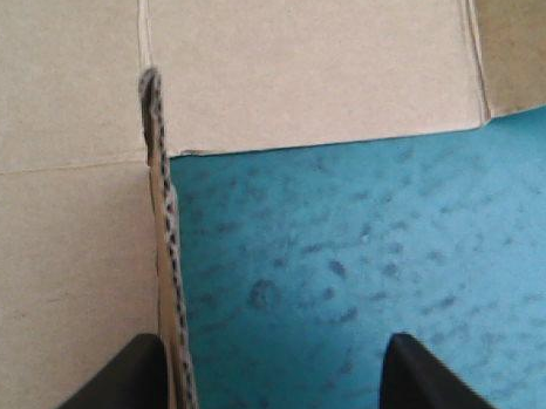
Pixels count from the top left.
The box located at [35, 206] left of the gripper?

Yes.

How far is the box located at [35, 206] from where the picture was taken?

18.1 centimeters.

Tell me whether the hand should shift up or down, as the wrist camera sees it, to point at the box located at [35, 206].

Up.

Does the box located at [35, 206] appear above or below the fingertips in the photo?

Above.

